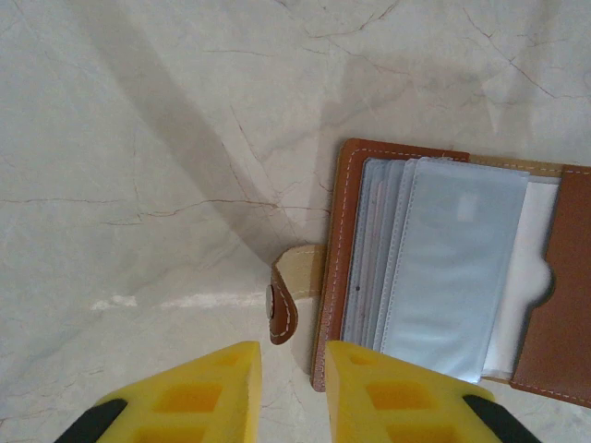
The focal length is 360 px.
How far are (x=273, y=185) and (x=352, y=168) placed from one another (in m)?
0.030

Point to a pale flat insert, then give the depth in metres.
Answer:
(526,277), 0.160 metres

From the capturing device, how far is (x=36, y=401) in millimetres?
124

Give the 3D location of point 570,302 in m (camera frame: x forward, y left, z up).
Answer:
(0.156, -0.122, -0.035)

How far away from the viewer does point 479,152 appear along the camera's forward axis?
0.154 metres

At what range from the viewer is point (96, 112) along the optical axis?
11.1 cm

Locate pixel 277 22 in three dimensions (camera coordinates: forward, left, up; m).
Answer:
(0.120, 0.004, 0.067)

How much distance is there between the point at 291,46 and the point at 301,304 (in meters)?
0.095

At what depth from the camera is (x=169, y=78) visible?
115 millimetres

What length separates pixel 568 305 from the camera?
156mm

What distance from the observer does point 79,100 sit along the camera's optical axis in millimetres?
109

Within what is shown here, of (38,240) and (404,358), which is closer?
(38,240)

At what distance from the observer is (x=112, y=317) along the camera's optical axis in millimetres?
126

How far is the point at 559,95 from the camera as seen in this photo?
0.522 feet

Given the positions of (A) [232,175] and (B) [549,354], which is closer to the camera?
(A) [232,175]

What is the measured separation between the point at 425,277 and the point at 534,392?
0.086m

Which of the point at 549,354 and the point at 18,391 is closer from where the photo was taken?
the point at 18,391

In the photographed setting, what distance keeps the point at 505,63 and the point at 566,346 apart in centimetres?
12.6
